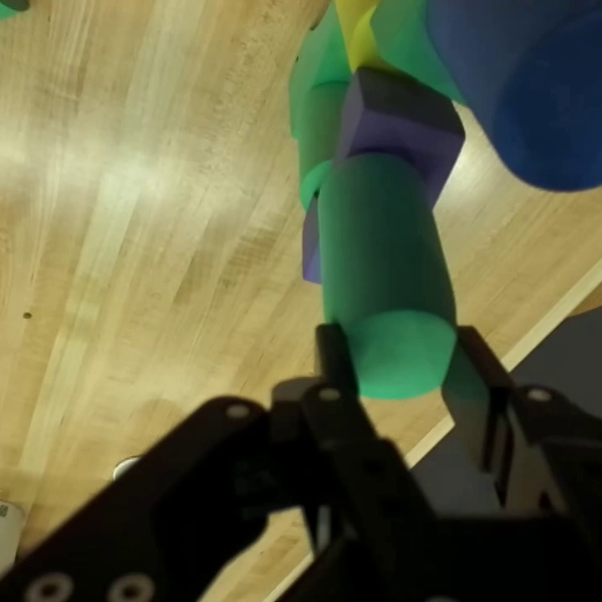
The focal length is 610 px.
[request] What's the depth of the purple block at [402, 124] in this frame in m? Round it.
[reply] Looks like 0.20m.
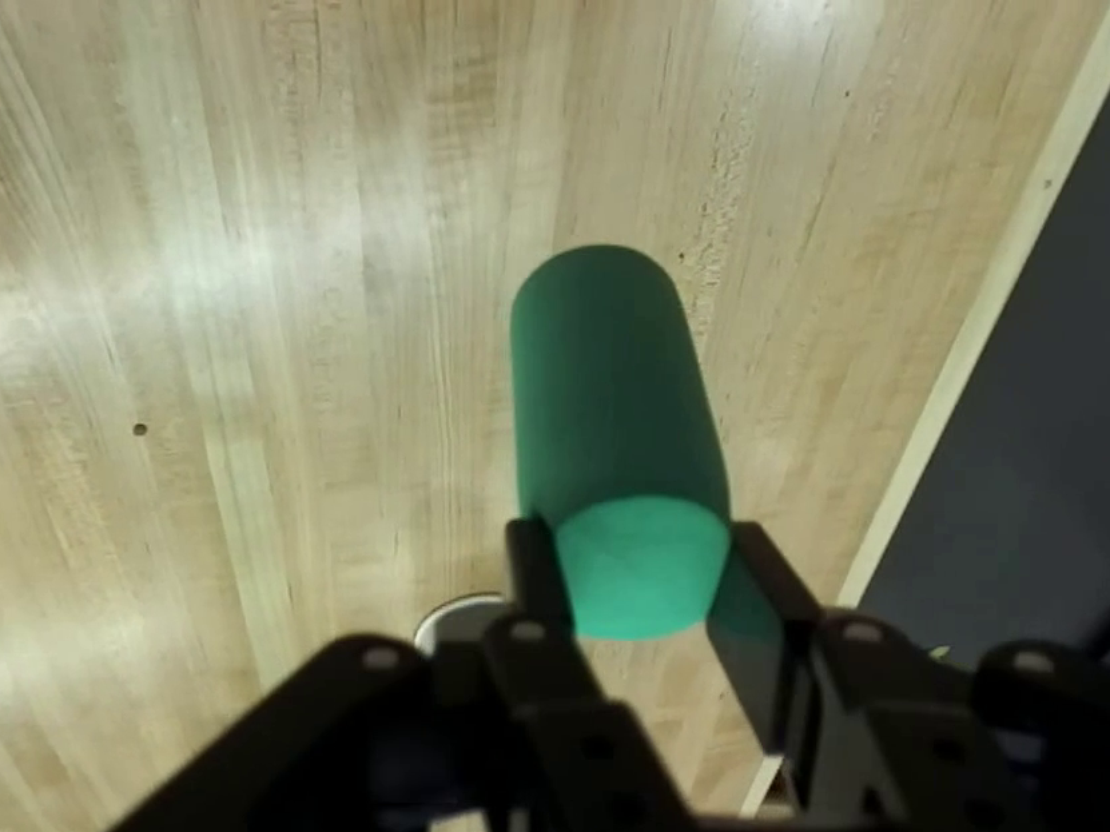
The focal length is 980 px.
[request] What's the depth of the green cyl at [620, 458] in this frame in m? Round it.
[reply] Looks like 0.16m.
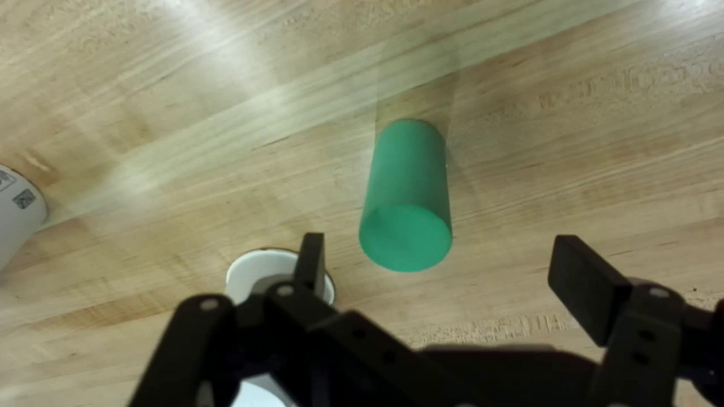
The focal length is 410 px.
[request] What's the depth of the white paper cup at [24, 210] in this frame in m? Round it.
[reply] Looks like 0.27m.
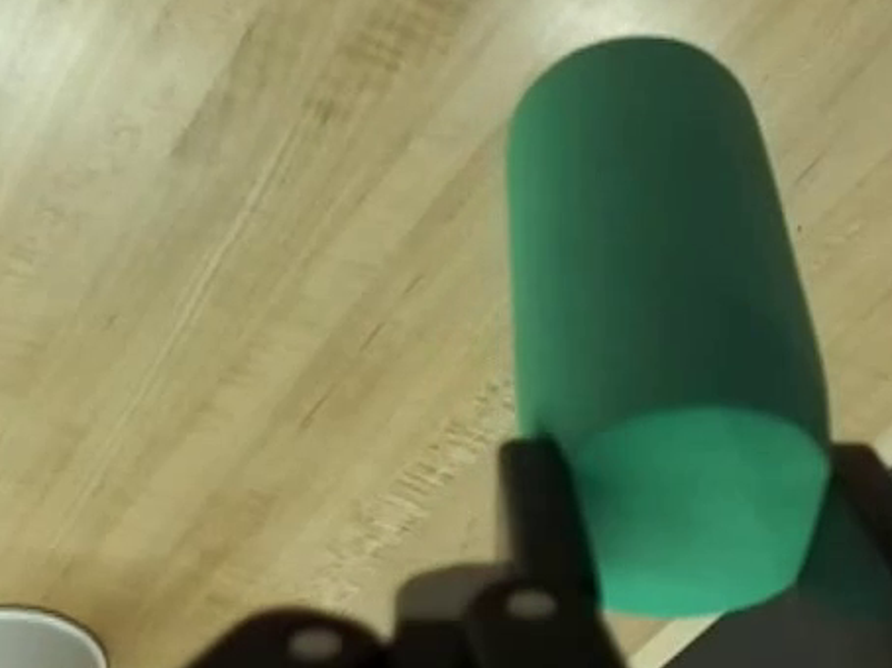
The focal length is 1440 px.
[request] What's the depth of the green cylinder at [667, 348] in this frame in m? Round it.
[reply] Looks like 0.17m.
